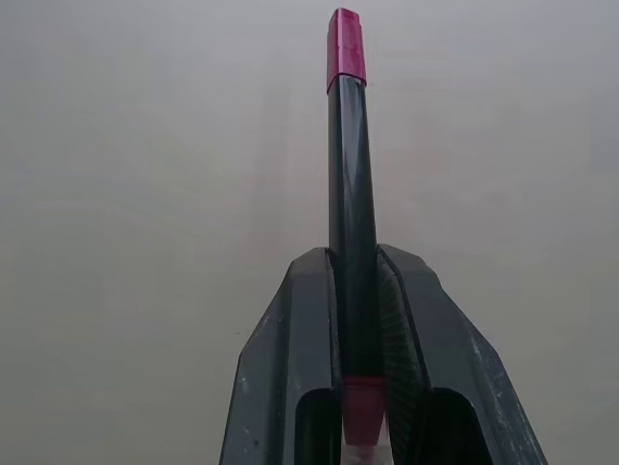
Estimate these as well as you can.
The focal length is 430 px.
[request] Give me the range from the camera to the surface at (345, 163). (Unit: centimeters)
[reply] It's 10.2 cm away.
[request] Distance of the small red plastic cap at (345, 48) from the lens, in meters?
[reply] Looks like 0.116 m.
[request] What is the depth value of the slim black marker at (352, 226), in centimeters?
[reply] Around 9.4 cm.
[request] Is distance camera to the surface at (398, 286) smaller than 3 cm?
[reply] No
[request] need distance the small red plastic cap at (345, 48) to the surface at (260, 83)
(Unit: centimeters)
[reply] Approximately 7.1 cm.
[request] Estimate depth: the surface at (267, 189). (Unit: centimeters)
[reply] Close to 15.6 cm.
